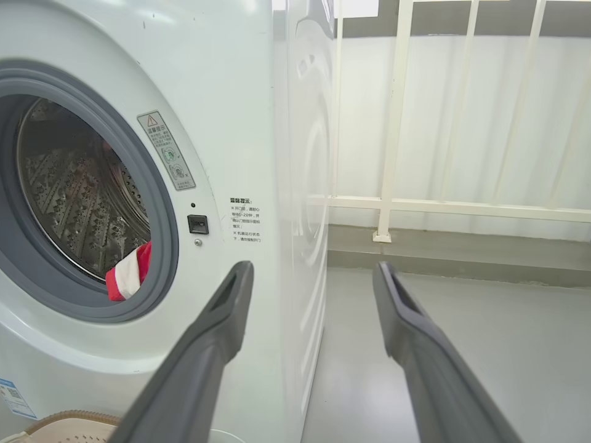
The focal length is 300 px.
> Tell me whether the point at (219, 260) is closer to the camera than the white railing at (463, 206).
Yep
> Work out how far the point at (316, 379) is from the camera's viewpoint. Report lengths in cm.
71.5 cm
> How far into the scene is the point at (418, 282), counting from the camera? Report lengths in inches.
44.4 in
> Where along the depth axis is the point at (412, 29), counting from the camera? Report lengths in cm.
112.8 cm
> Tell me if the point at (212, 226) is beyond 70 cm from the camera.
Nope
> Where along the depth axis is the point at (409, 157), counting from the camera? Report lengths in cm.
126.5 cm
